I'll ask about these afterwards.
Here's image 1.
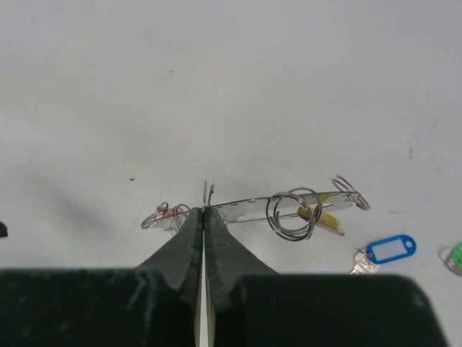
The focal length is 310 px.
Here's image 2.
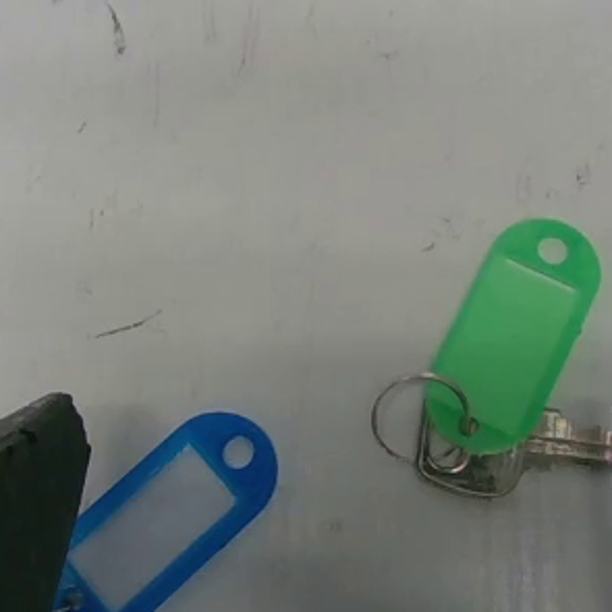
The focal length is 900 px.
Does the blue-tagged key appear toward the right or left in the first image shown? right
